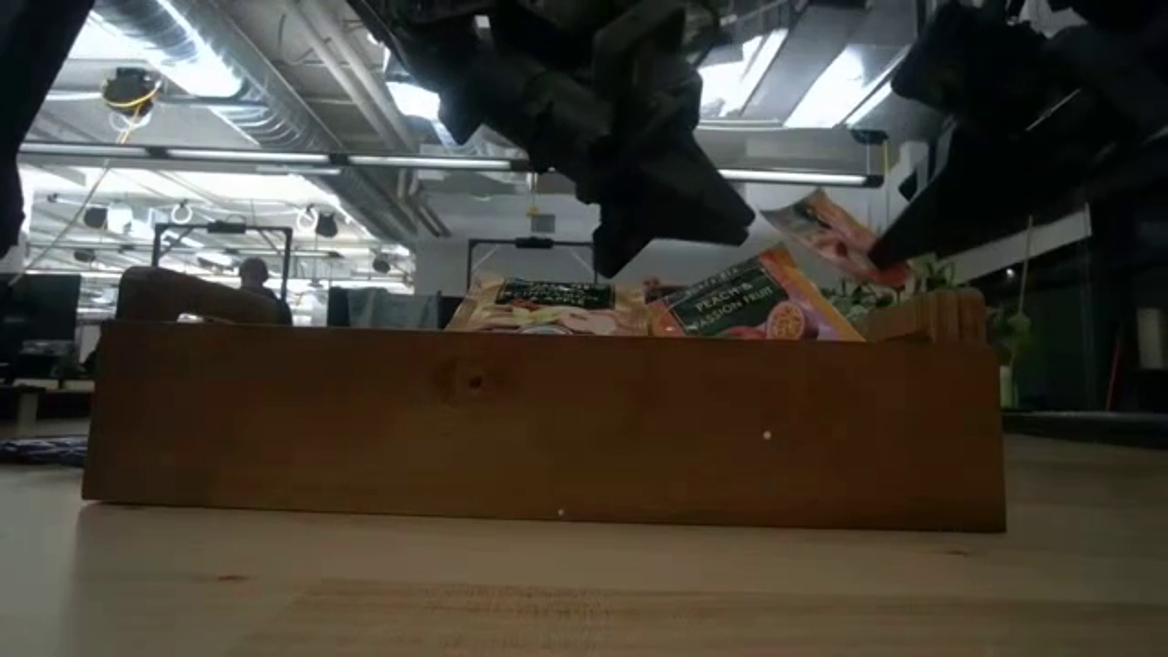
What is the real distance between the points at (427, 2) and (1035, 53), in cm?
31.8
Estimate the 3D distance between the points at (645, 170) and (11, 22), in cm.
40.8
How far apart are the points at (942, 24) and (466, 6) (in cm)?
26.9
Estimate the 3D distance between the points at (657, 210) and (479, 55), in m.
0.154
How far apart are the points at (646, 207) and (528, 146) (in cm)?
8.6
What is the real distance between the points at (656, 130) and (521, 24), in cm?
14.5
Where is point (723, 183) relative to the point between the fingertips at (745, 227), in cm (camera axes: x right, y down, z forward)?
-1.3, -2.4, -0.4
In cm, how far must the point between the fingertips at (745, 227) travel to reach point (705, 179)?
3.5
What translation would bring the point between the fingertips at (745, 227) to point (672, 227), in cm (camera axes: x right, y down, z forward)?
-3.9, -0.2, 1.3
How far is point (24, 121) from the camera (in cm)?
40.0
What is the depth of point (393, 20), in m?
0.372
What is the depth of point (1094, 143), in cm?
30.0
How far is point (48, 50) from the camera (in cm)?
39.7
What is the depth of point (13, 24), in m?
0.372
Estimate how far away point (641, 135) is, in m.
0.318
